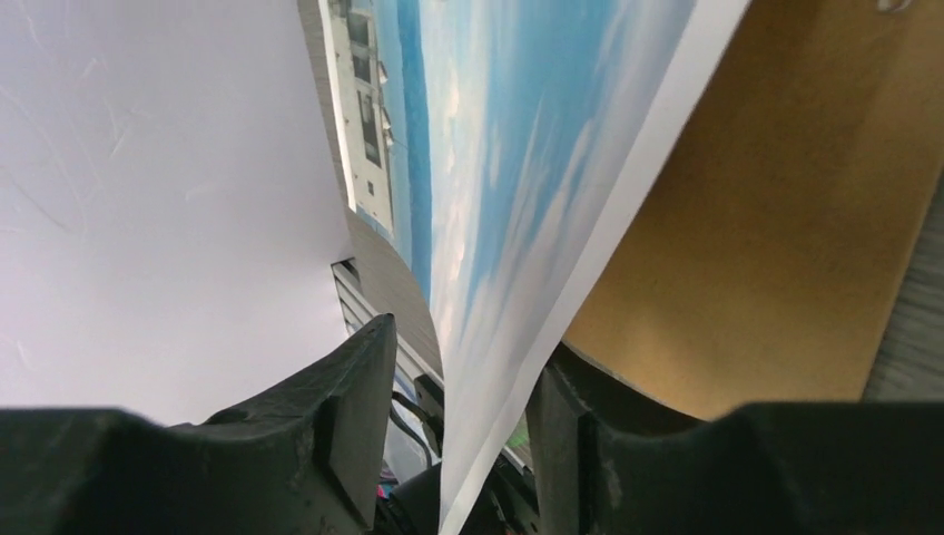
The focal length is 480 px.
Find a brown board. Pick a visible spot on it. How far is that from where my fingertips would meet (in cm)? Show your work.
Where the fingertips would meet: at (456, 332), depth ≈ 14.9 cm
Brown board: at (779, 223), depth ≈ 11.2 cm
Ahead = object depth − fingertip depth = 11.2 − 14.9 = -3.7 cm
Right of the fingertips ≈ 7.7 cm
Down from the fingertips ≈ -3.0 cm
Straight-line distance = √(ahead² + right² + down²) = √((-3.7)² + 7.7² + (-3.0)²) = 9.1 cm
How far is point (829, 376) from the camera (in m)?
0.114
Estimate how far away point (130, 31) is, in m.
0.373
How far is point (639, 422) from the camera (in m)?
0.071
